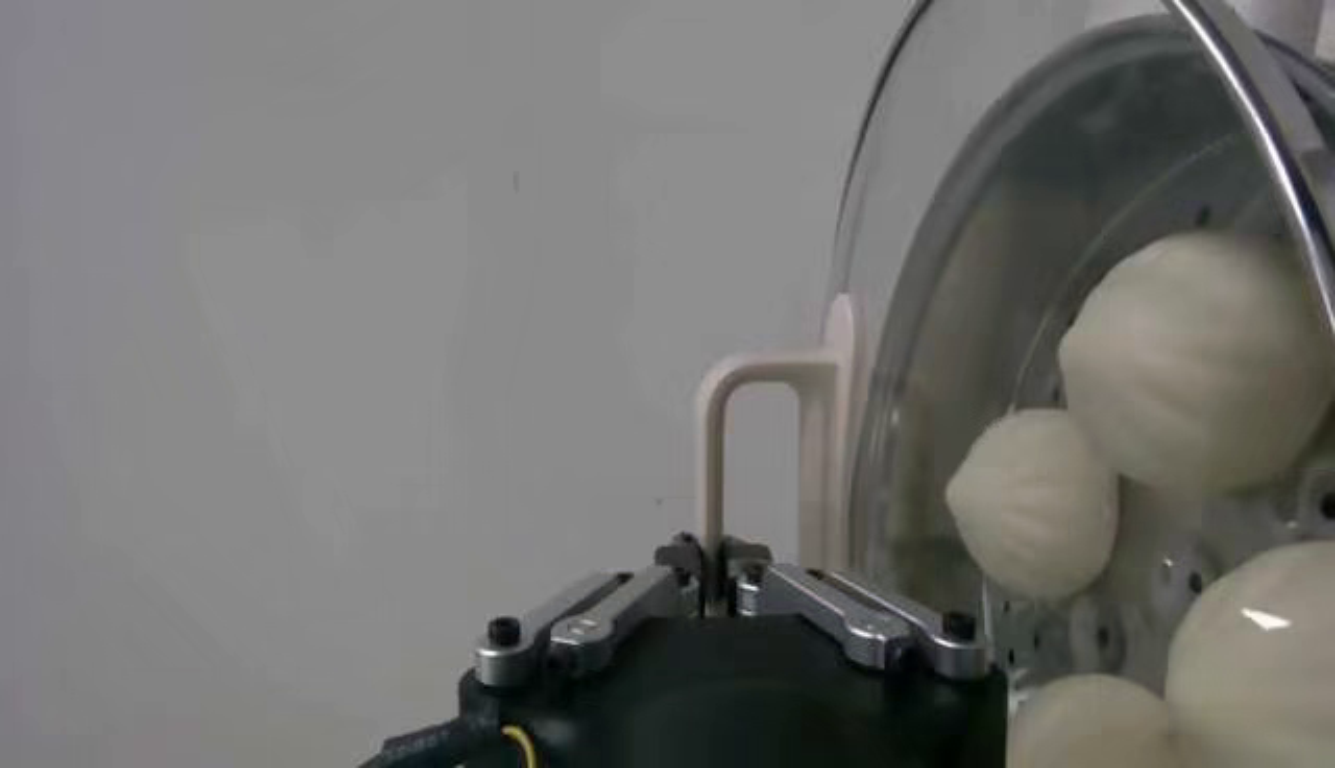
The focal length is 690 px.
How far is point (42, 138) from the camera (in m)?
0.53
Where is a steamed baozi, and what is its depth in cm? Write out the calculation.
Position in the image: (1202, 357)
Edges: (1119, 472), (1275, 269)
Apparent span = sqrt((1275 - 1119)**2 + (472 - 269)**2) = 256 px
Real span ~ 7.2 cm
Distance from the camera = focal length * real span / apparent span = 690 * 7.2 / 256 = 19.4 cm
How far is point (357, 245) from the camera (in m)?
0.52
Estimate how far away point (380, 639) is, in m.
0.54
